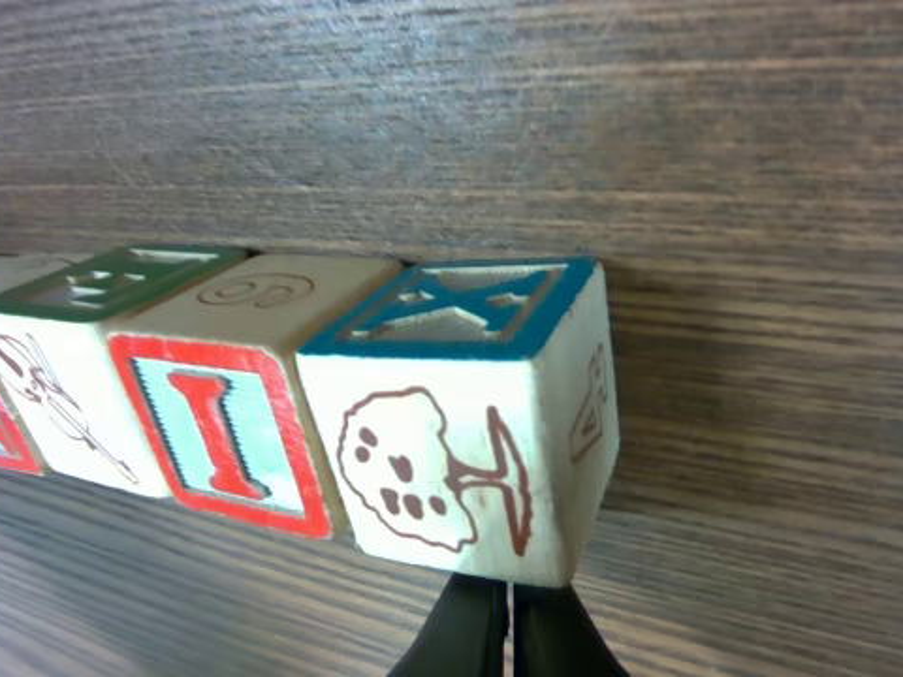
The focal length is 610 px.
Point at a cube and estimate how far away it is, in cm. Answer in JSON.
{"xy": [459, 384], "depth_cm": 6.2}
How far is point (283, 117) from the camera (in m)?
0.088
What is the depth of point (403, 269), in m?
0.091
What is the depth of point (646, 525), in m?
0.099
